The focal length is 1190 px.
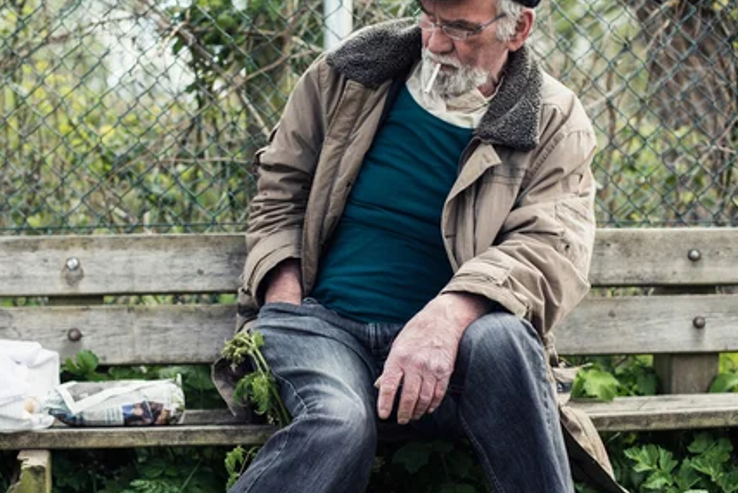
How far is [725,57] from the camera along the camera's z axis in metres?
4.21

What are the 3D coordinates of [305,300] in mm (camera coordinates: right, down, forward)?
(-170, 143, 3151)

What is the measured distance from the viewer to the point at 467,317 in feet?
9.04

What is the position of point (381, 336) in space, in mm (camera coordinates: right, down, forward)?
(31, 229, 3022)

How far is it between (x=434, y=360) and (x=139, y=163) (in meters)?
1.78

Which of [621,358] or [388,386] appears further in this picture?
[621,358]

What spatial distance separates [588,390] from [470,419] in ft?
2.65

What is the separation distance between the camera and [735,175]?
4345 millimetres

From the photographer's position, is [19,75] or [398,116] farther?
[19,75]

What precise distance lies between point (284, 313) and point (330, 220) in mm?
283

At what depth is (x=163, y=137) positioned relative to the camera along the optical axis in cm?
405

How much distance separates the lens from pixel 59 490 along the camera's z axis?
122 inches

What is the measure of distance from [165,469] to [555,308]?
3.60 feet

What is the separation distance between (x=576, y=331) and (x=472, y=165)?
82 cm

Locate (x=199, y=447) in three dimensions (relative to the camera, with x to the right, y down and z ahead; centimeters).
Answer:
(-46, 54, 316)

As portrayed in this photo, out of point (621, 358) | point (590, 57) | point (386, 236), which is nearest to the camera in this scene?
point (386, 236)

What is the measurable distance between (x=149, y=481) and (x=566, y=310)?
115 cm

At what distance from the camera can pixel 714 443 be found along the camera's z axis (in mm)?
3338

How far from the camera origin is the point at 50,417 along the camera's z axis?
2.91 metres

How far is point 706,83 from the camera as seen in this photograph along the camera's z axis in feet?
14.3

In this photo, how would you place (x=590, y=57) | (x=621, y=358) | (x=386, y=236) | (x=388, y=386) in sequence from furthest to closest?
(x=590, y=57), (x=621, y=358), (x=386, y=236), (x=388, y=386)

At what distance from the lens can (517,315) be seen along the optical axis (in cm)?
278
